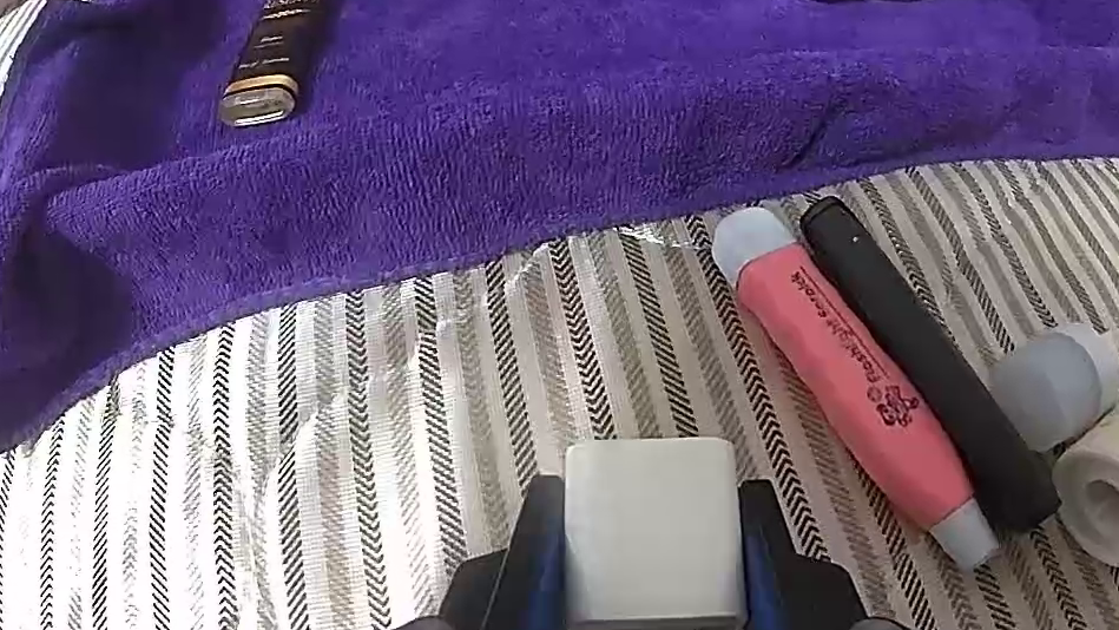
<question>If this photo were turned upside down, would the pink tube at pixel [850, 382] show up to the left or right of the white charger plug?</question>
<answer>left</answer>
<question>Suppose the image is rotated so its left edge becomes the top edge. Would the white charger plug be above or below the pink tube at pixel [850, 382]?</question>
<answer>above</answer>
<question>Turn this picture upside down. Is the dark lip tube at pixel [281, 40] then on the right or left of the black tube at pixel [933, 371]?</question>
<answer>right</answer>
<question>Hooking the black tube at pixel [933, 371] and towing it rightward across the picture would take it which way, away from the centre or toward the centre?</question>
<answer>away from the centre</answer>
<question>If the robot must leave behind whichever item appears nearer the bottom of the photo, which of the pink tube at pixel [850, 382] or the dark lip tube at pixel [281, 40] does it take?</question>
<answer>the dark lip tube</answer>
